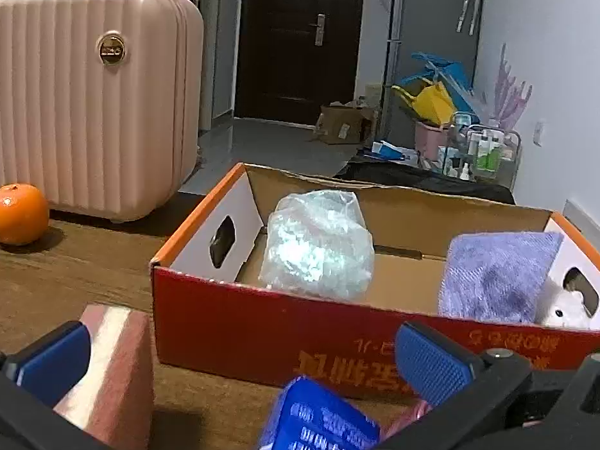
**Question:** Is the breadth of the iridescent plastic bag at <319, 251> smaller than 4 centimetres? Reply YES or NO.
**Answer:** NO

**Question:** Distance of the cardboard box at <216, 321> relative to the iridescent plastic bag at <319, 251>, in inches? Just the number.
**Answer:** 2.8

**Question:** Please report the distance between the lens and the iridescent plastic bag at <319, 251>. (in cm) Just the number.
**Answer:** 23.8

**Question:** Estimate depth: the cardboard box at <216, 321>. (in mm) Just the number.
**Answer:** 264

